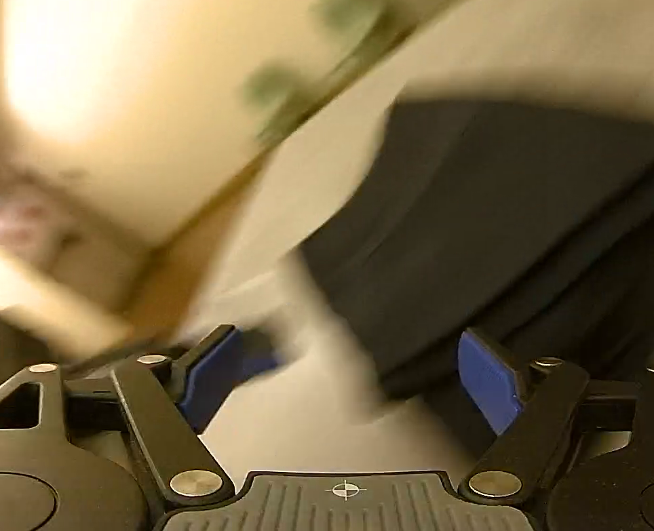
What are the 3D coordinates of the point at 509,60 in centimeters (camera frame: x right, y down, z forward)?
(16.2, -18.1, 40.1)

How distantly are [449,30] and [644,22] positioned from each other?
31.3cm

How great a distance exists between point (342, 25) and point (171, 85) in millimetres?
1285

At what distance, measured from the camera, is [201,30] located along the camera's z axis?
7.575ft

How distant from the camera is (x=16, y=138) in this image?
388.3 centimetres

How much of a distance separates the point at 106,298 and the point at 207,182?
189.5 centimetres

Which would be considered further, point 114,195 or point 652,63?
point 114,195

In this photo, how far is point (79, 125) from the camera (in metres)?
3.432

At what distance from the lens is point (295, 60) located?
2.304 meters

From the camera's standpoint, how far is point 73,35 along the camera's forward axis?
8.470 feet

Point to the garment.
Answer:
(511,215)

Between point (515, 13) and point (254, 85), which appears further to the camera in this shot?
point (254, 85)

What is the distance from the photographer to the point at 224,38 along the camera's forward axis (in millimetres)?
2311

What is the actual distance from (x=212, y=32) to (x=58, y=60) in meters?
1.349

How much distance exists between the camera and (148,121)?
121.68 inches

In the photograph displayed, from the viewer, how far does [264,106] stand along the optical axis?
2.641 meters

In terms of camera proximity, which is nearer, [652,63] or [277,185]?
[652,63]

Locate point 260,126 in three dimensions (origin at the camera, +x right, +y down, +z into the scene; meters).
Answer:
(-0.359, -0.740, 2.609)
